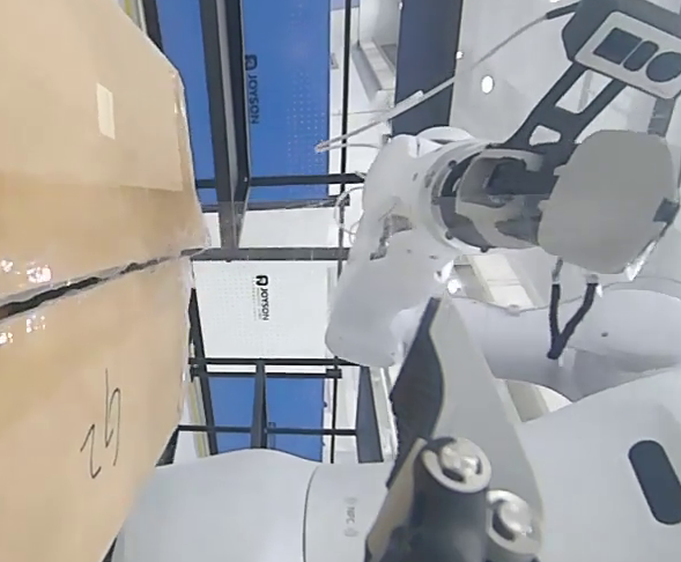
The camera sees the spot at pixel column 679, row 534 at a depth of 42.8 centimeters.
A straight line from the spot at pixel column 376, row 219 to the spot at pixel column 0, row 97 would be 38.9 centimeters long.
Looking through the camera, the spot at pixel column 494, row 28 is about 567.7 centimeters away.
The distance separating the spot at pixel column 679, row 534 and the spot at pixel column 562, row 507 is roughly 7.5 centimeters.
